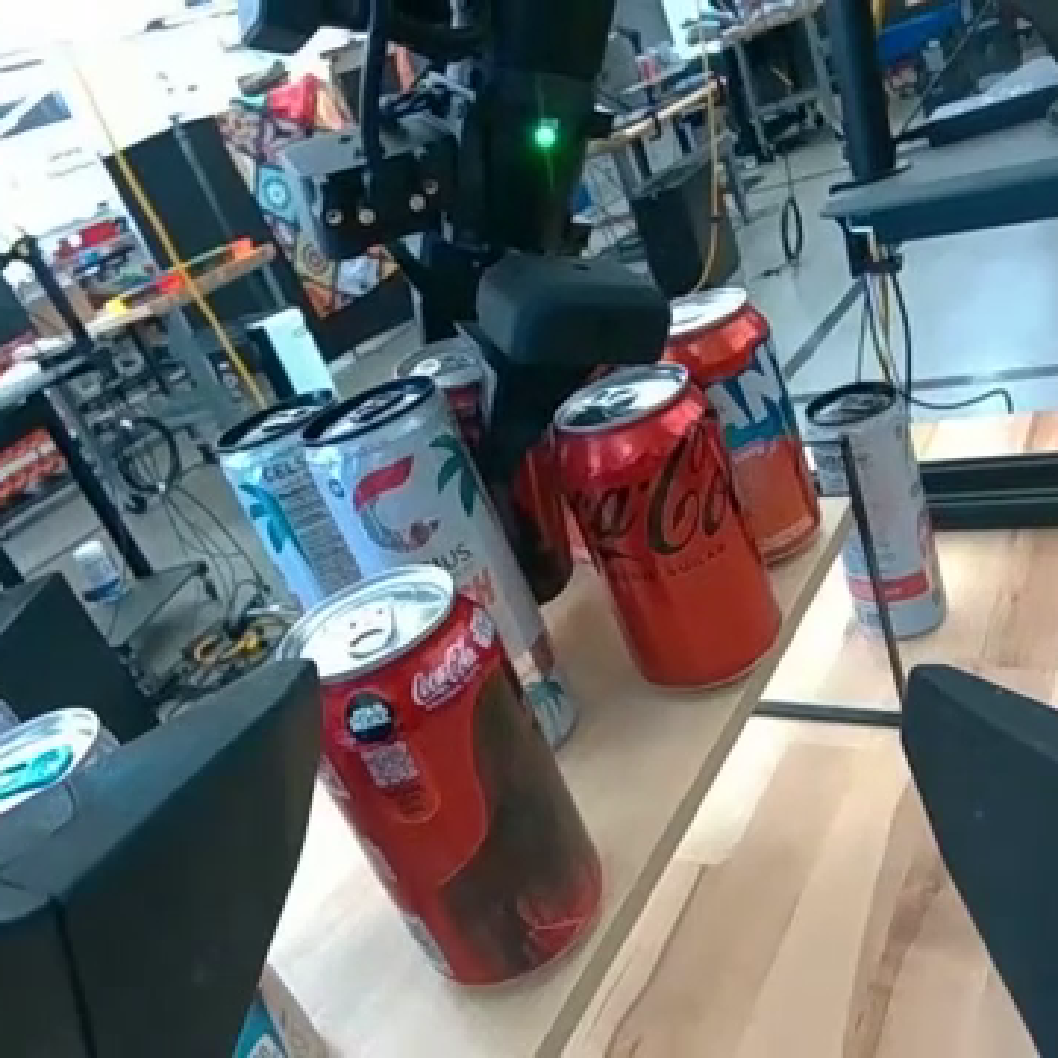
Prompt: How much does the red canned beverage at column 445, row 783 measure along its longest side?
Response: 12.6 cm.

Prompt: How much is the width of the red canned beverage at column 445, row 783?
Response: 6.0 cm.

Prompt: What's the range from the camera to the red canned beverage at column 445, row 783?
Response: 25.8 cm.

